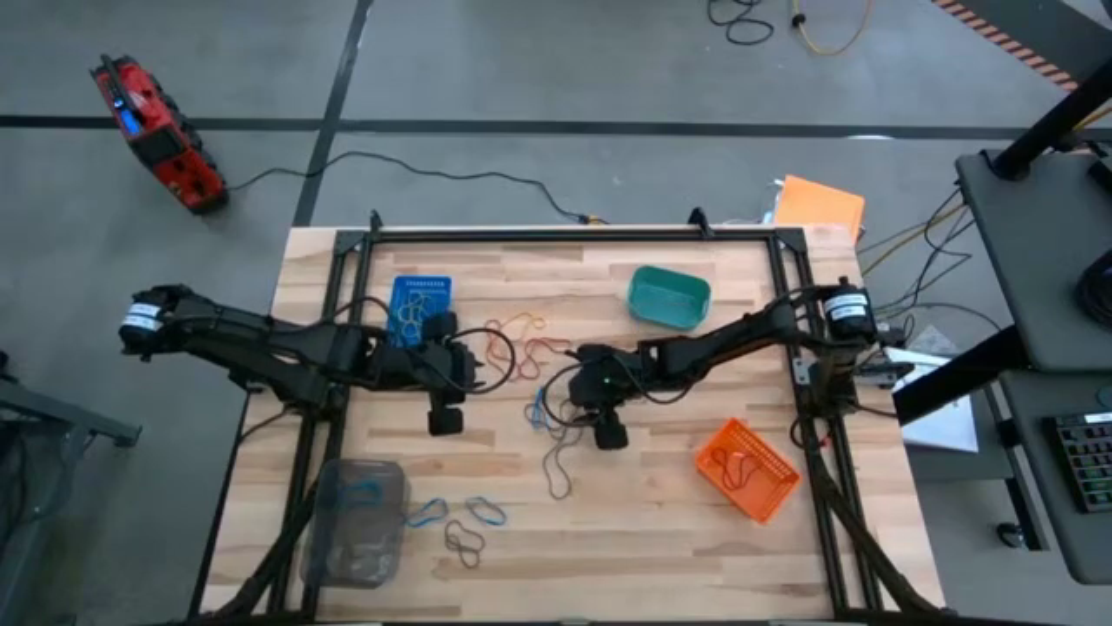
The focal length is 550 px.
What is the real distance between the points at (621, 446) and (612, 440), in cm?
2.5
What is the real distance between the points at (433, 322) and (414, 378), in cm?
17.3
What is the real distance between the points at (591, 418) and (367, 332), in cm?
40.5
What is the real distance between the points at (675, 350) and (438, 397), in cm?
36.4
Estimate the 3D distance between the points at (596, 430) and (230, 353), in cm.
57.1
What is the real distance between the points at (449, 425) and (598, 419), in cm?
26.5
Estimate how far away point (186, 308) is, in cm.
67.6
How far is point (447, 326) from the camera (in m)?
0.849
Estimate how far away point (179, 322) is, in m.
0.668
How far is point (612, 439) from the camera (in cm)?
91.3
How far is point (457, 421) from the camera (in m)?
0.825
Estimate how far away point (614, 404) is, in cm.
93.1
